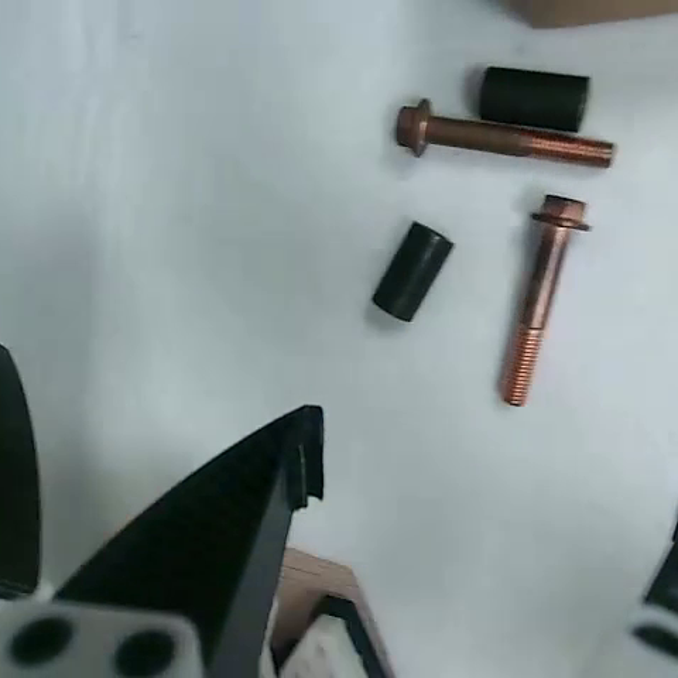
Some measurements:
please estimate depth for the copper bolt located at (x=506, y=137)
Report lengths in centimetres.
~21.7 cm

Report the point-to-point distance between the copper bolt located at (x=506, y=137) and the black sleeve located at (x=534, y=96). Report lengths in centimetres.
~1.6 cm

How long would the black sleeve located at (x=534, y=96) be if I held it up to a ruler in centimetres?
~3.5 cm

